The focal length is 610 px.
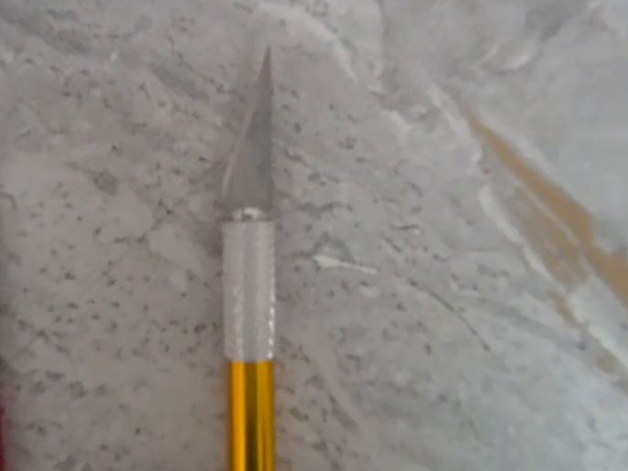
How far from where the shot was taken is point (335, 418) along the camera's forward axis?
0.330 feet

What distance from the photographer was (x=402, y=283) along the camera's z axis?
0.330 feet

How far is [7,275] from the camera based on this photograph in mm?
95

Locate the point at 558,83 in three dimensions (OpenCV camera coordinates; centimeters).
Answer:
(3.8, -2.3, 10.1)

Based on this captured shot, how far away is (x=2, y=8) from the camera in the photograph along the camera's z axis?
9.2cm

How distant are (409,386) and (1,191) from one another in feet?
0.235

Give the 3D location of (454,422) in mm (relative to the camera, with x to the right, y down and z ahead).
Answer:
(22, 28, 102)

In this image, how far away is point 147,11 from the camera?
94mm

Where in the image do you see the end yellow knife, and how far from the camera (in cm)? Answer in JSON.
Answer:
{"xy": [252, 421], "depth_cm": 9.6}

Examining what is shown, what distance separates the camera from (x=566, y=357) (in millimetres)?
103

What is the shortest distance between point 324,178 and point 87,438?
5.4cm

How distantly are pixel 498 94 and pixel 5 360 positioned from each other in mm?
88

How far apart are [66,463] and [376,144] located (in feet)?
0.226

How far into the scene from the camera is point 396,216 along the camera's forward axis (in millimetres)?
100

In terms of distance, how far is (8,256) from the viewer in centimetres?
9.5
